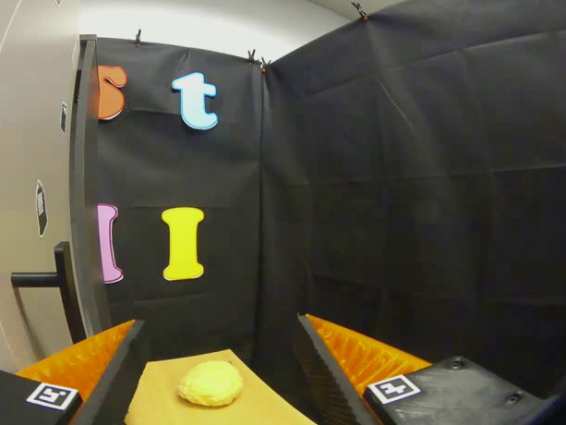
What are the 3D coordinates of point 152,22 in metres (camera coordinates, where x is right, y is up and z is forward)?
(-0.480, 0.869, 0.884)

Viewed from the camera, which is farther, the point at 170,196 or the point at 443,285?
the point at 170,196

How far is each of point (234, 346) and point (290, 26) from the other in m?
1.779

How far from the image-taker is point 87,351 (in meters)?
0.095

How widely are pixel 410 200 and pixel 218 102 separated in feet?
2.539

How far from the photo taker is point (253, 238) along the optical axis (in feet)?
3.682

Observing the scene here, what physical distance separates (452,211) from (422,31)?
0.532m

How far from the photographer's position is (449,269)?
2.083ft

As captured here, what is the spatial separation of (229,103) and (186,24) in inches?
18.43

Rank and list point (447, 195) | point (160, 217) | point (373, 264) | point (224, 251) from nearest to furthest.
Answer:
point (447, 195), point (373, 264), point (160, 217), point (224, 251)

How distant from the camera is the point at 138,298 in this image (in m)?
0.875

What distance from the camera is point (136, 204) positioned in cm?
86.2

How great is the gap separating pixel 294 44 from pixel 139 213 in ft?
3.913

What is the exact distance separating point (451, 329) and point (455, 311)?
5.4 centimetres

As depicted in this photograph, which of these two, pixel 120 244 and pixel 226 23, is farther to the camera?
pixel 226 23

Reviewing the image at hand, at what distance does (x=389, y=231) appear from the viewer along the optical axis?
76.6 centimetres

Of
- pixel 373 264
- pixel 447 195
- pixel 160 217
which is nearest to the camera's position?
pixel 447 195

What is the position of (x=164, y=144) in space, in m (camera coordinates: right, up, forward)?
(-0.387, 0.256, 0.907)

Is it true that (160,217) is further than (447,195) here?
Yes

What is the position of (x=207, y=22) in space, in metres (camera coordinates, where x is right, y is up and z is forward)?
(-0.285, 0.943, 1.030)

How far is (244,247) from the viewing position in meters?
1.101

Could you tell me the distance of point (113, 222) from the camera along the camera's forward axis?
818 mm

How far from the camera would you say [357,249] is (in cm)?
84.4
